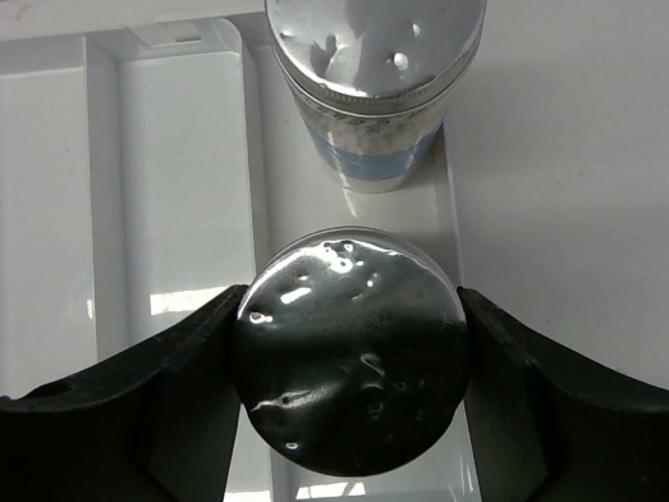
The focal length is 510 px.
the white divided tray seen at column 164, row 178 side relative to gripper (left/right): left
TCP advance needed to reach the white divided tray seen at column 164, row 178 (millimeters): 116
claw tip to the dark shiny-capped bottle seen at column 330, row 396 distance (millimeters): 40
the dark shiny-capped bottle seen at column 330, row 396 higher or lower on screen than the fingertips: lower
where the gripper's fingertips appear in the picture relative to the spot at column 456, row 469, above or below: above
